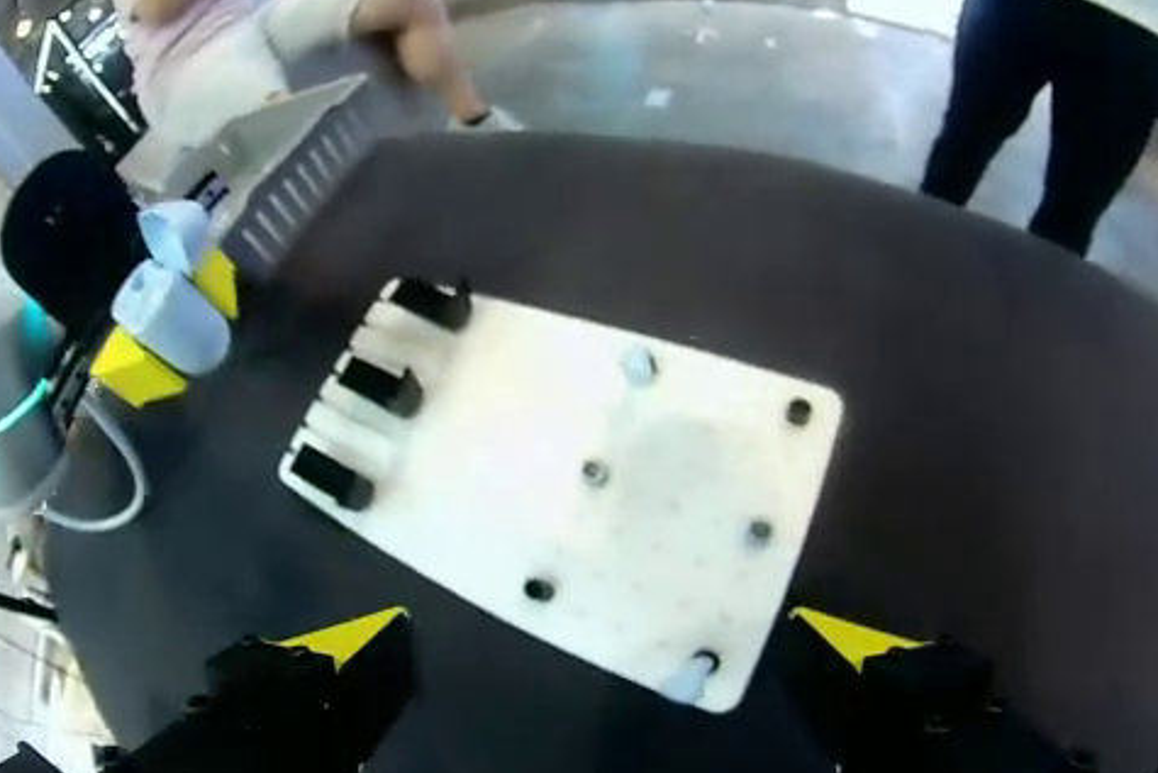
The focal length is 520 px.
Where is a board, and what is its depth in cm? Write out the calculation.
Pixel: (581, 484)
Endpoints: (497, 618), (613, 328)
Size in the image = sqrt((613 - 497)**2 + (618 - 328)**2) = 312 px
Real size ~ 15.9 cm
Depth = focal length * real size / size in the image = 520 * 15.9 / 312 = 26.5 cm
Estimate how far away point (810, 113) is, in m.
1.355
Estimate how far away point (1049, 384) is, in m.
0.216
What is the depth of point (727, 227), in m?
0.296
